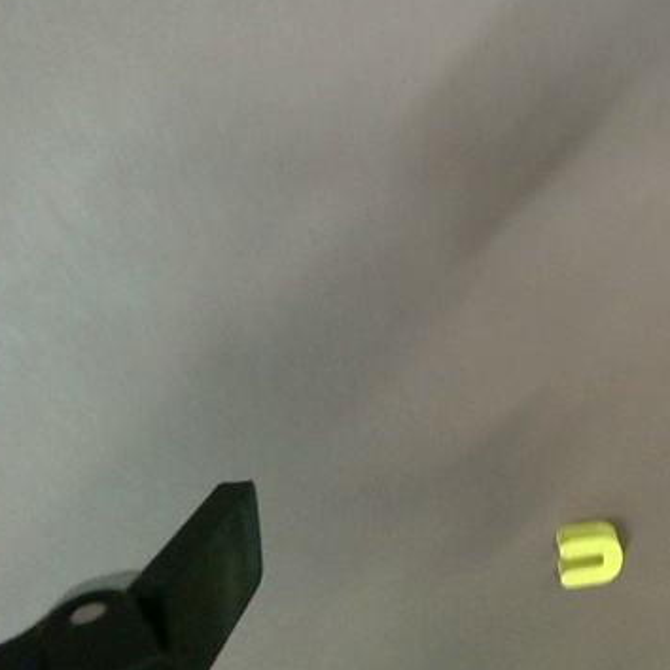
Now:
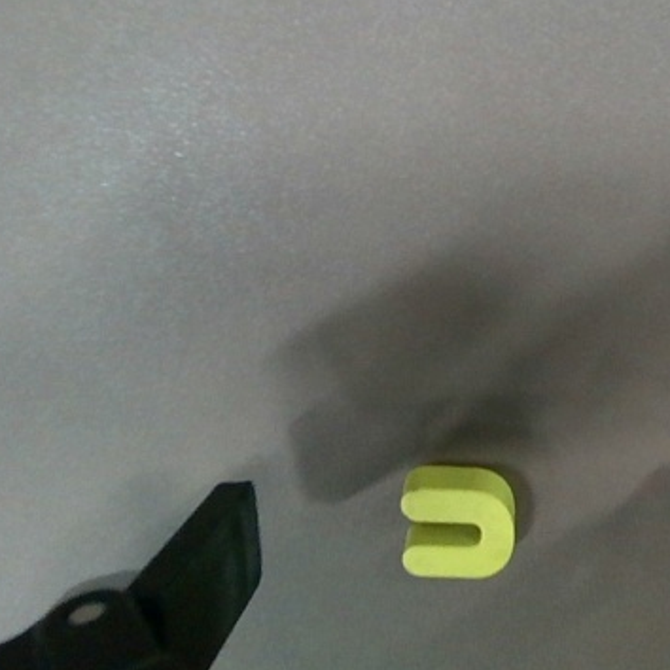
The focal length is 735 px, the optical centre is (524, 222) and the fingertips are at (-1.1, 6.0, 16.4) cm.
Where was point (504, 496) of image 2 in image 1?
[614, 535]
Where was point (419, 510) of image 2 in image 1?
[569, 551]
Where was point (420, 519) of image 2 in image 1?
[571, 556]
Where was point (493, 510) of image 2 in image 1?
[609, 544]
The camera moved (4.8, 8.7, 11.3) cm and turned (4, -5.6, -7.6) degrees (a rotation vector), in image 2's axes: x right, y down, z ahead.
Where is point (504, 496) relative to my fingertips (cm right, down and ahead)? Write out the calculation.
Match in image 1: (614, 535)
Lens distortion: small
With the camera's turn undone = (614, 535) rotated by (-4, 5.6, 7.6) degrees = (644, 617)
Disparity in x = 644 − 504 = 140 px
Pixels from centre = 644 − 524 = 120 px
Depth = (focal length × move right − pixels from centre × move ahead) / disparity = (735 × 4.8 − 120 × 11.3) / 140 = (3528 − 1356) / 140 = 2172 / 140 = 15.5 cm
Right of the camera = (x − centre x) × depth / focal length = (504 − 524) × 15.5 / 735 = -0.4 cm
Down from the camera = (y − centre y) × depth / focal length = (496 − 222) × 15.5 / 735 = 5.8 cm
From the fingertips = (right, down, depth) − fingertips = (-0.4, 5.8, 15.5) − (-1.1, 6.0, 16.4) = (0.7, -0.2, -0.9) cm
Between the fingers? yes
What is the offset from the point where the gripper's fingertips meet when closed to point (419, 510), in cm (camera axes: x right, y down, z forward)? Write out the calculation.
Match in image 1: (569, 551)
Lens distortion: small
With the camera's turn undone = (569, 551) rotated by (-4, 5.6, 7.6) degrees = (595, 626)
Disparity in x = 595 − 419 = 176 px
Pixels from centre = 595 − 524 = 71 px
Depth = (focal length × move right − pixels from centre × move ahead) / disparity = (735 × 4.8 − 71 × 11.3) / 176 = (3528 − 802.3) / 176 = 2725.7 / 176 = 15.5 cm
Right of the camera = (x − centre x) × depth / focal length = (419 − 524) × 15.5 / 735 = -2.2 cm
Down from the camera = (y − centre y) × depth / focal length = (510 − 222) × 15.5 / 735 = 6.1 cm
From the fingertips = (right, down, depth) − fingertips = (-2.2, 6.1, 15.5) − (-1.1, 6.0, 16.4) = (-1.1, 0.1, -0.9) cm
Between the fingers? yes
